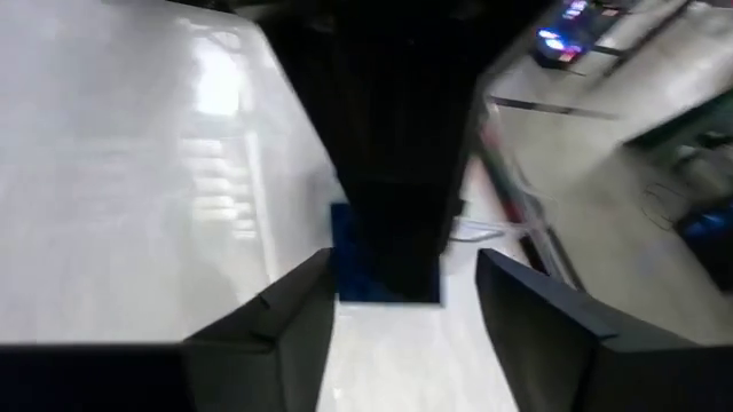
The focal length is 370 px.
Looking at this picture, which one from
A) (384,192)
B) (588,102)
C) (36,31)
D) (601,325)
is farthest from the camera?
(588,102)

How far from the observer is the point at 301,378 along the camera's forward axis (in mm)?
74

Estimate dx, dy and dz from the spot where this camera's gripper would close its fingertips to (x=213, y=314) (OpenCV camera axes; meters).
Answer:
(-0.115, 0.054, 0.144)

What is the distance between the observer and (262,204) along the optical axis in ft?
1.026

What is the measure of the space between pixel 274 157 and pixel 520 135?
2047mm

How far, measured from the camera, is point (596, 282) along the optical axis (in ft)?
5.578

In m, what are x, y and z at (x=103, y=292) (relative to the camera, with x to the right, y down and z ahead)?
(-0.168, 0.054, 0.235)

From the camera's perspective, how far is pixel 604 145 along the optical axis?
2.415m

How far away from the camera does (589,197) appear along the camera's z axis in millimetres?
2035

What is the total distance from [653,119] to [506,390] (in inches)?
128.76

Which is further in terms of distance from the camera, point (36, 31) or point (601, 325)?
point (36, 31)

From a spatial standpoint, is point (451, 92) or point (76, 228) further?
point (76, 228)

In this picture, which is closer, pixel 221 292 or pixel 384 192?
pixel 384 192

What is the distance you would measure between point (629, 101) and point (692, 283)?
1.504 meters

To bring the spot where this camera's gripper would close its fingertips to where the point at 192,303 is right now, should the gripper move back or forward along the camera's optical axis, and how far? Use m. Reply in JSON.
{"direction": "forward", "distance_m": 0.143}

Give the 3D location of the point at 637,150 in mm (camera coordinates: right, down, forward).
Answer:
(1878, -397, 2557)

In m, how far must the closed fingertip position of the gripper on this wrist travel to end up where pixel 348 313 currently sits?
0.196

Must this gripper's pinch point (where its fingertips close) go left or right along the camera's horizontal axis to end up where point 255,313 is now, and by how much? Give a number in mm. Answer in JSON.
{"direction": "left", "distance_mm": 31}

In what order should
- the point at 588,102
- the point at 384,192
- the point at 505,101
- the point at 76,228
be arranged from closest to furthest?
the point at 384,192 < the point at 76,228 < the point at 505,101 < the point at 588,102

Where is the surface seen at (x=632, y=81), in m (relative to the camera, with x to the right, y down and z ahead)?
(2.134, -1.010, 2.952)

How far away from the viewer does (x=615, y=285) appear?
173.6 cm

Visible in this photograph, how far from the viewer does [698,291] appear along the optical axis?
196.7 cm

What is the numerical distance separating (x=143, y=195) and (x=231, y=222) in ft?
0.218

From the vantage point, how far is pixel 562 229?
180.7 centimetres

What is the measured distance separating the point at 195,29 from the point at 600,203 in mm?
2230

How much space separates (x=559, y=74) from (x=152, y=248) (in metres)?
3.107

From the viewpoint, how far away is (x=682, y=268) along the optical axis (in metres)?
2.015
